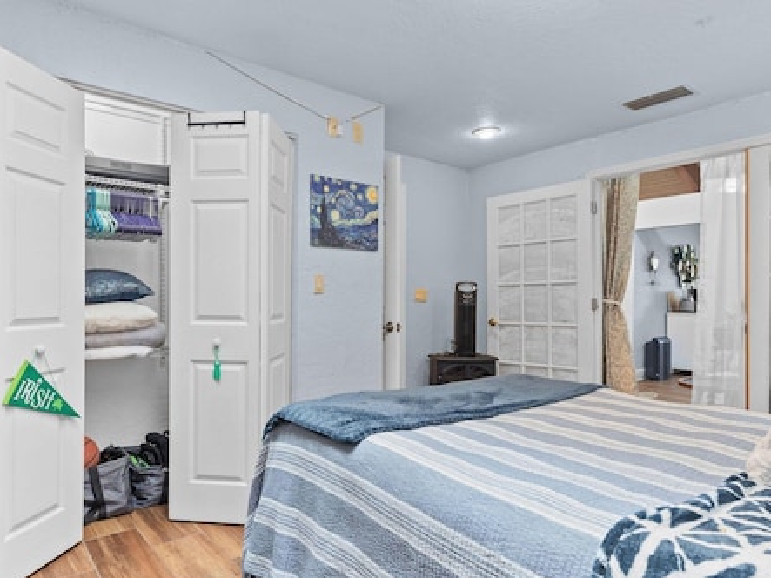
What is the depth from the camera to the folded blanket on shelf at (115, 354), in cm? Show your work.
Opposite edges: (84, 355), (155, 350)
Real size across the view ≈ 34.8 cm
Apparent size = √((155 − 84)² + (355 − 350)²) = 71 px
Focal length ≈ 500 px
Depth = focal length × real size / apparent size = 500 × 34.8 / 71 = 245.1 cm
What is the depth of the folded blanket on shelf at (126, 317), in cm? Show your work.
Opposite edges: (84, 321), (158, 314)
Real size across the view ≈ 37.2 cm
Apparent size = √((158 − 84)² + (321 − 314)²) = 74 px
Depth = focal length × real size / apparent size = 500 × 37.2 / 74 = 251.4 cm
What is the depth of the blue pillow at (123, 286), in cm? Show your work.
Opposite edges: (84, 292), (153, 292)
Real size across the view ≈ 35.5 cm
Apparent size = 153 − 84 = 69 px
Depth = focal length × real size / apparent size = 500 × 35.5 / 69 = 257.2 cm
